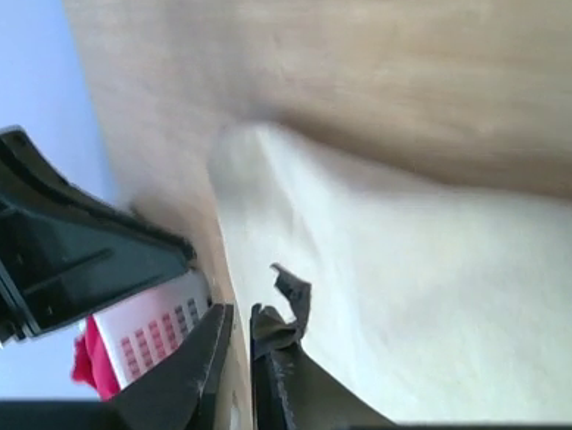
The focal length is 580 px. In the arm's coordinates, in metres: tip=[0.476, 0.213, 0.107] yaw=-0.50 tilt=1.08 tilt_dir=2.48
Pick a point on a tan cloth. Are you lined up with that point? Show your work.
Tan cloth: at (466, 305)
Going straight down, the gripper lands at: (466, 221)
Gap right in the image ≈ 0.011 m
Gap up in the image ≈ -0.027 m
Image right, in the arm's axes = (cos(yaw), sin(yaw)) = (cos(-0.50), sin(-0.50)) = (0.878, -0.479)
Image up, in the arm's axes = (-sin(yaw), cos(yaw)) = (0.479, 0.878)
Move = gap right · image right + gap up · image up = 0.011 · (0.878, -0.479) + (-0.027) · (0.479, 0.878) = (-0.003, -0.029) m
Goal = tip + move = (0.476, 0.213) + (-0.003, -0.029) = (0.473, 0.184) m
Length of the move = √((-0.003)² + (-0.029)²) = 0.029 m
Lined up (within 0.02 m)? 0.029 ≥ 0.02, so no
